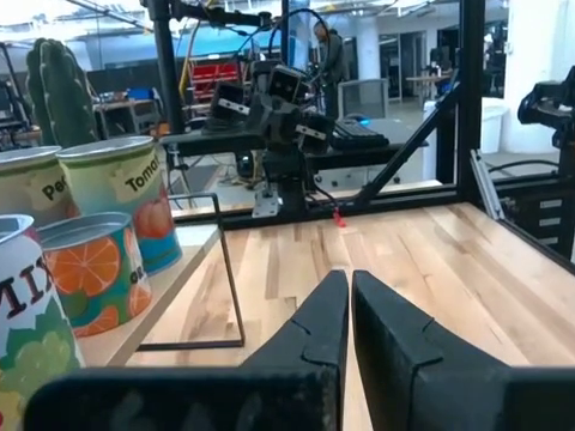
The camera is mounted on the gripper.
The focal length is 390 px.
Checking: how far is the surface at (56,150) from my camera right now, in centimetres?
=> About 30.9 centimetres
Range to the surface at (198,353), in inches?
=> About 17.3 inches
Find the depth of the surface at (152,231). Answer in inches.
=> About 11.7 inches
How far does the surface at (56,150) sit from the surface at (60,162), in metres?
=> About 0.041 metres
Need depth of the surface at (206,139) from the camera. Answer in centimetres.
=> About 116.7 centimetres
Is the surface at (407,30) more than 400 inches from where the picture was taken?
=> No
